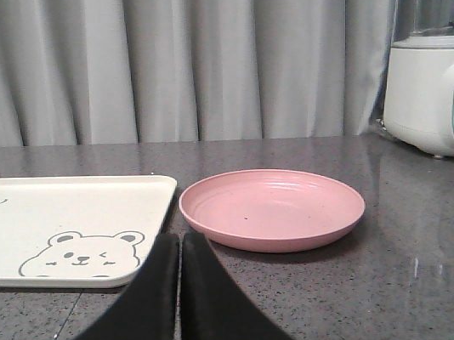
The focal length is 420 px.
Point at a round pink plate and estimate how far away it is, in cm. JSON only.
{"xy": [248, 210], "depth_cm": 49.6}
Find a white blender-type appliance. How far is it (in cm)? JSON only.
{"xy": [418, 102], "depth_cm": 64.7}
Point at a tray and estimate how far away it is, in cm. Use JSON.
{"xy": [48, 231], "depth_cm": 47.9}
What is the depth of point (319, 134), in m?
0.840
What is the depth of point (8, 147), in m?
0.909
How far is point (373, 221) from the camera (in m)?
0.463
